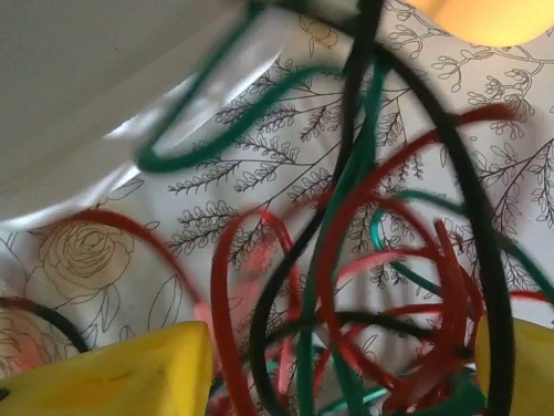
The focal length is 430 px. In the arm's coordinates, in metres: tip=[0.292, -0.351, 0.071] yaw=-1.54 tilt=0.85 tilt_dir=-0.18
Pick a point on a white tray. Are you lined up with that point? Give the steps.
White tray: pixel (104, 10)
Spot straight below the gripper: (311, 344)
Offset right in the image ≈ -0.079 m
Offset up in the image ≈ 0.117 m
Image right, in the arm's axes = (cos(yaw), sin(yaw)) = (cos(-1.54), sin(-1.54)) = (0.031, -1.000)
Image up, in the arm's axes = (-sin(yaw), cos(yaw)) = (1.000, 0.031)
Move = offset right * image right + offset up * image up = -0.079 * (0.031, -1.000) + 0.117 * (1.000, 0.031) = (0.115, 0.083) m
New position = tip + move = (0.292, -0.351) + (0.115, 0.083) = (0.407, -0.268) m
Length of the move = sqrt(0.115^2 + 0.083^2) = 0.142 m
Lined up (within 0.02 m)? 0.142 >= 0.02, so no
